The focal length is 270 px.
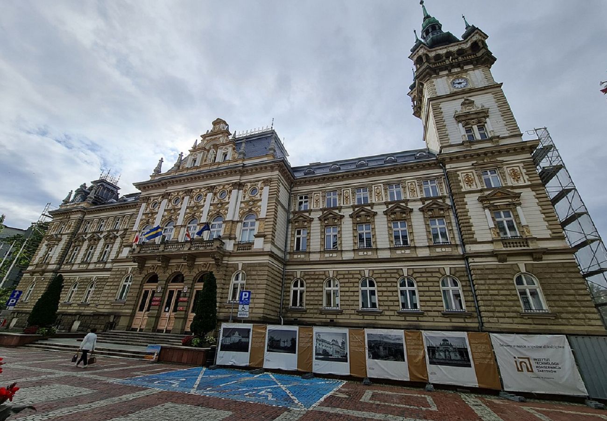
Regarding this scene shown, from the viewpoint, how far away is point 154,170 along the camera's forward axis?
107ft

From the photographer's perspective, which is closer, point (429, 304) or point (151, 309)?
point (429, 304)

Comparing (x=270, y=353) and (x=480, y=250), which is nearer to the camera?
(x=270, y=353)

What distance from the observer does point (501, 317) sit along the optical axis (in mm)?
17484

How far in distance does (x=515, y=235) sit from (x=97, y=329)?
36.1 meters

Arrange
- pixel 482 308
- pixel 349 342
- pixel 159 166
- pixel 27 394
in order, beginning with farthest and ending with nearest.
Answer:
pixel 159 166
pixel 482 308
pixel 349 342
pixel 27 394

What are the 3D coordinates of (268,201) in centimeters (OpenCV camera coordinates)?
(-328, -85, 2505)

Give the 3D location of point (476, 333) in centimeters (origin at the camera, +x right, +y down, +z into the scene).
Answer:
(782, 558, 1220)

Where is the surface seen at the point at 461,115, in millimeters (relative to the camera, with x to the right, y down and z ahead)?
(14908, -8918, 25391)

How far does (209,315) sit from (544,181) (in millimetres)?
31330

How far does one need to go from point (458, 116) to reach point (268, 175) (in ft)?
62.1

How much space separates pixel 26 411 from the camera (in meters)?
7.34

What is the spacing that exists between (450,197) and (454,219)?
78.3 inches

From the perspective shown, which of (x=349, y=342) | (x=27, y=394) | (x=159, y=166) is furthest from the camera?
(x=159, y=166)

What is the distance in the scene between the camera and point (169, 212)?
93.4 ft

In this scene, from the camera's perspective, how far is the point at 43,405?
7.65m

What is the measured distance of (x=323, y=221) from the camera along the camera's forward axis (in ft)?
83.3

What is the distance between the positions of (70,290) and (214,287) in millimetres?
27063

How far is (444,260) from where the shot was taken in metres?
20.6

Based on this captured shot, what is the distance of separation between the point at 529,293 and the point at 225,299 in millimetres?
21768

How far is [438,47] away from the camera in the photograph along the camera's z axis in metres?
30.3

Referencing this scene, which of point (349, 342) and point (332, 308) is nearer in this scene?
point (349, 342)

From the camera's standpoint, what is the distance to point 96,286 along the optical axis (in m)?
32.1
